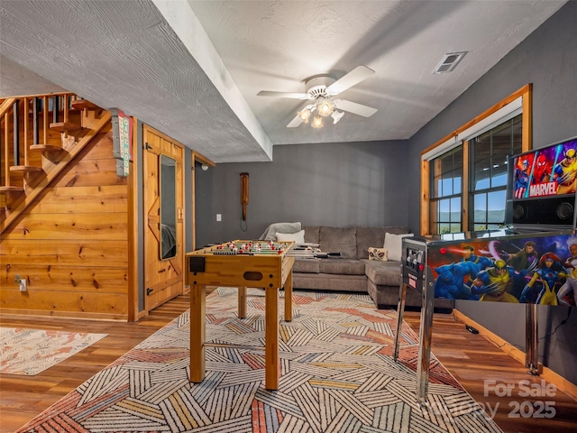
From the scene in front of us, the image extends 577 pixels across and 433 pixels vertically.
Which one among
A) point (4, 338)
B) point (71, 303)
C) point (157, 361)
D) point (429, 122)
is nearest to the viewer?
point (157, 361)

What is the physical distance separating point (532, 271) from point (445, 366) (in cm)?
100

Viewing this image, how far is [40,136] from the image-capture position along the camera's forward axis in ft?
10.0

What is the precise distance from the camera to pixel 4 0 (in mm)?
1244

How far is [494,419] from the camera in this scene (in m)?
1.37

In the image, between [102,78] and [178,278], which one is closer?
[102,78]

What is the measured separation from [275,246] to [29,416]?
5.87 feet

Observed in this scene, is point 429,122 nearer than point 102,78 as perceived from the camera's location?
No

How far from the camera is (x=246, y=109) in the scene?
9.93ft

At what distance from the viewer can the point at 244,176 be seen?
4.83 meters

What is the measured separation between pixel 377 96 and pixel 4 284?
4.89 meters

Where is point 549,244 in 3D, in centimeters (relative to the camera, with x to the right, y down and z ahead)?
(132, 14, 128)

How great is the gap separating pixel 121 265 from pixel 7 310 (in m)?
1.58

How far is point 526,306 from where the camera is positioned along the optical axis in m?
1.84

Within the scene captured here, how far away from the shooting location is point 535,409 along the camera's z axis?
4.75ft

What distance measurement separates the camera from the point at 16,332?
2.47m

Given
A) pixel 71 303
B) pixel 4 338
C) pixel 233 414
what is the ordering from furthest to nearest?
1. pixel 71 303
2. pixel 4 338
3. pixel 233 414

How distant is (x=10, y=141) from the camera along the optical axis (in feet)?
10.2

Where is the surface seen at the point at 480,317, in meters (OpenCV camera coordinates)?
(1.86, 0.97, 2.44)

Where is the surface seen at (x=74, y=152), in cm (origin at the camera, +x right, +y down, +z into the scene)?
(-237, -71, 279)

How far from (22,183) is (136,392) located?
3.09 meters

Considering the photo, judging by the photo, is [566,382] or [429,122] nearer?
[566,382]

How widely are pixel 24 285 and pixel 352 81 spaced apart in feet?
13.6
